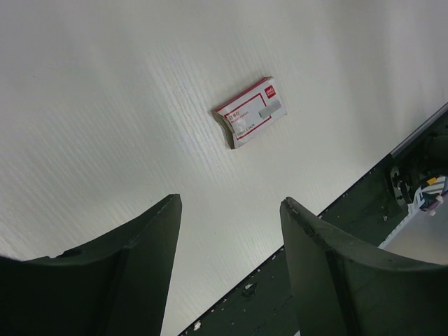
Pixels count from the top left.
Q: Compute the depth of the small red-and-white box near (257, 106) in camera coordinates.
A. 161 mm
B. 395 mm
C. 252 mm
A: C. 252 mm
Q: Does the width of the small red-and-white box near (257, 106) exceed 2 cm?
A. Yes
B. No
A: A. Yes
